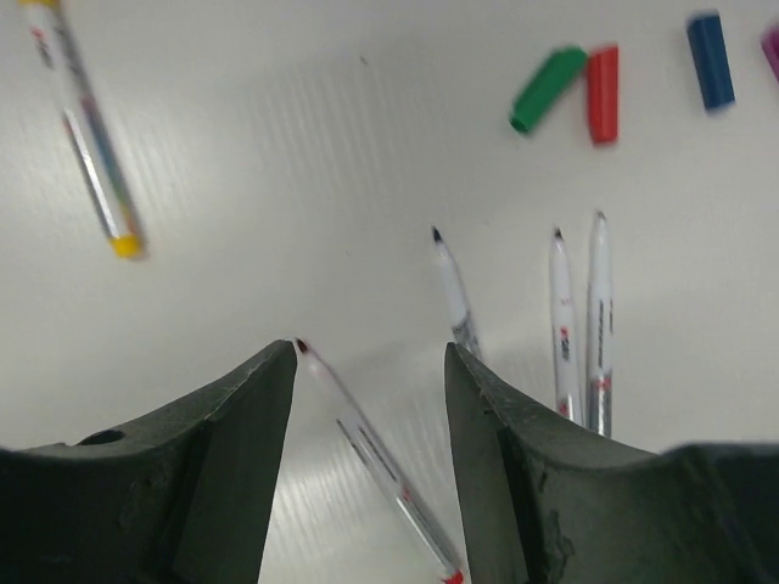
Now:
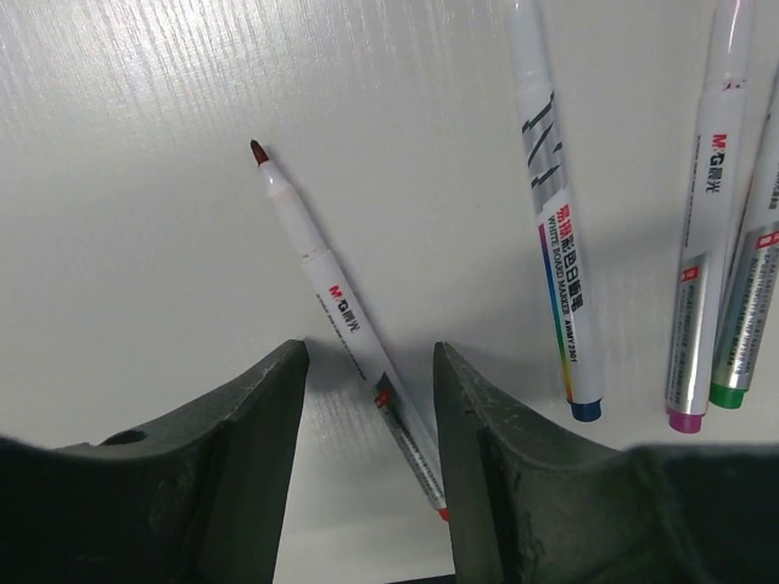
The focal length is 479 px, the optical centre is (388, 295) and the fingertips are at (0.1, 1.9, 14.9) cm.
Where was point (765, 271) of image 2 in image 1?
[604, 404]
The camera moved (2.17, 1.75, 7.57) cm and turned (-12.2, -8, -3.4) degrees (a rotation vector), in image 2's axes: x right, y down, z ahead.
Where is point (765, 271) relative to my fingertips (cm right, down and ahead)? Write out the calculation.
Match in image 1: (604, 404)
Lens distortion: small
With the camera's turn undone = (604, 404) rotated by (12.2, 8, 3.4) degrees = (678, 319)
Shift in x = 678 - 765 = -87 px
Pixels from centre = 678 - 388 = 290 px
Depth = (focal length × move right - pixels from centre × move ahead) / shift = (479 × 2.17 - 290 × 7.57) / (-87) = (1039.43 - 2195.3) / (-87) = -1155.87 / (-87) = 13.3 cm
Right of the camera = (x - centre x) × depth / focal length = (765 - 388) × 13.3 / 479 = 10.5 cm
Down from the camera = (y - centre y) × depth / focal length = (271 - 295) × 13.3 / 479 = -0.7 cm
Offset = (right, down, depth) - fingertips = (10.5, -0.7, 13.3) - (0.1, 1.9, 14.9) = (10.4, -2.6, -1.6) cm
Between the fingers? no
